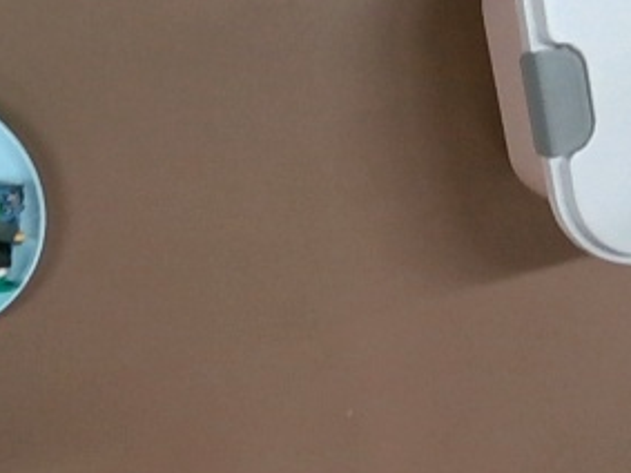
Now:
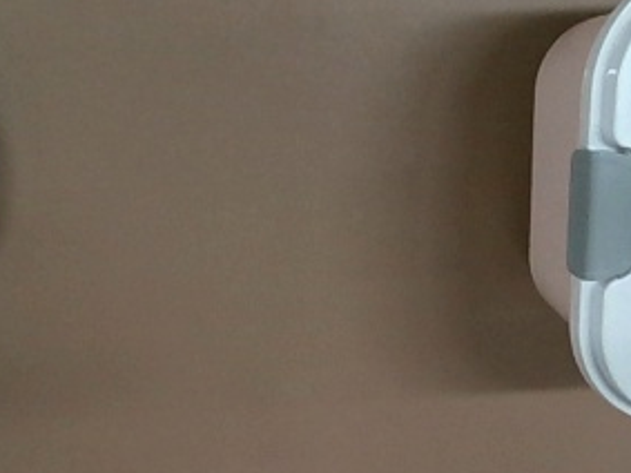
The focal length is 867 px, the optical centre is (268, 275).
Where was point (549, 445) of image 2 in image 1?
[562, 312]
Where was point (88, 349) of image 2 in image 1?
[156, 313]
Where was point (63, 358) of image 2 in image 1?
[138, 324]
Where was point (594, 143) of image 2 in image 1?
[535, 46]
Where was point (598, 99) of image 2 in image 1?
[530, 9]
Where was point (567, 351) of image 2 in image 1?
[552, 221]
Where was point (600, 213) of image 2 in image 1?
[552, 100]
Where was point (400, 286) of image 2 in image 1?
[406, 204]
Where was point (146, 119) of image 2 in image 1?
[164, 109]
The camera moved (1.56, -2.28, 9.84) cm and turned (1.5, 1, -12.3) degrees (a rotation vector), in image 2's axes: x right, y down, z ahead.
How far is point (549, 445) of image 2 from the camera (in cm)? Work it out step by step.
In image 1: (562, 312)
Lens distortion: small
Corrected for the turn = (562, 312) rotated by (-1.5, -1, 12.3) degrees = (529, 394)
Parallax in y = 394 − 445 = -51 px
Pixels from centre = 394 − 275 = 119 px
Depth = (focal length × move down − pixels from centre × move ahead) / parallax = (867 × (-2.28) − 119 × 9.84) / (-51) = (-1976.76 − 1170.96) / (-51) = -3147.72 / (-51) = 61.7 cm
